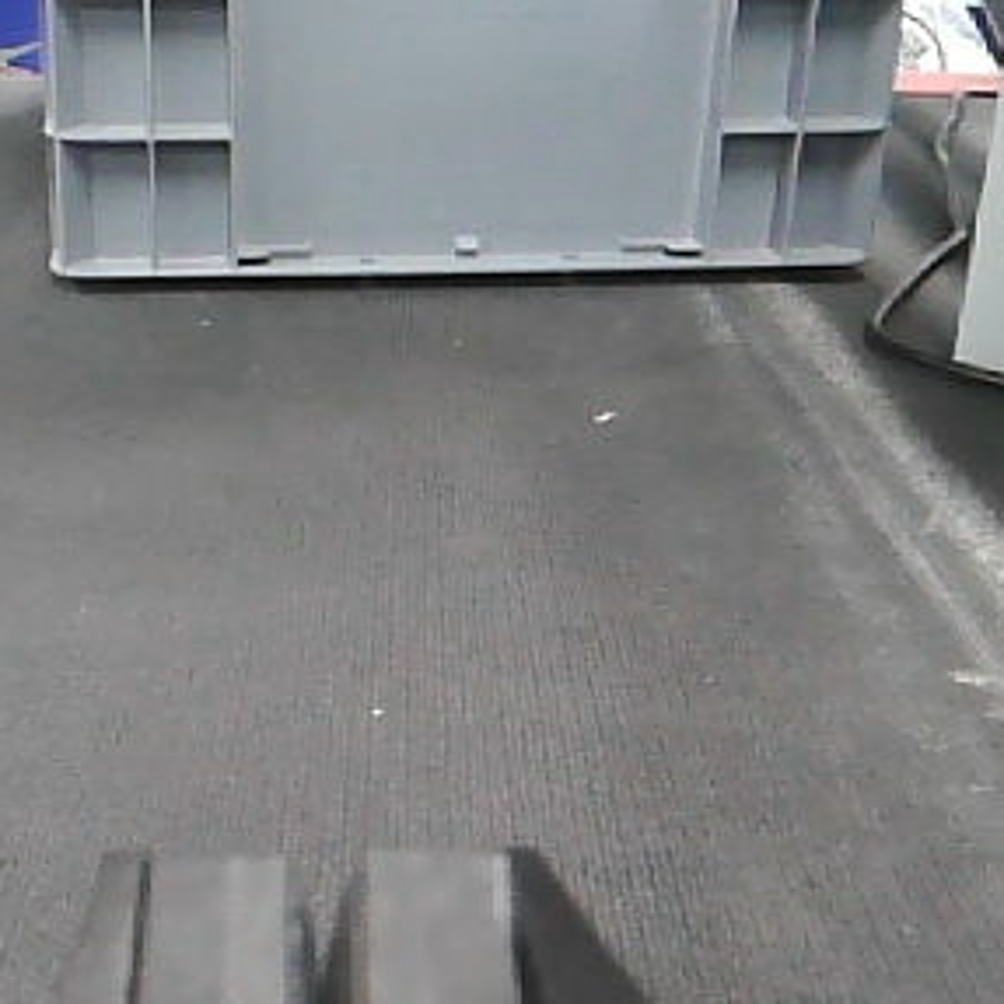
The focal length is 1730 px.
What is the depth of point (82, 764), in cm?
42.9
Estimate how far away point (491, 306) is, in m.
0.787
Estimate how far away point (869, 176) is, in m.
0.812
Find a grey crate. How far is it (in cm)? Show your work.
Position in the image: (400, 15)
Endpoints: (50, 17), (897, 17)
Apparent size = 897 - 50 = 847 px
Real size ≈ 37.7 cm
Distance from the camera = focal length * real size / apparent size = 1730 * 37.7 / 847 = 77.0 cm
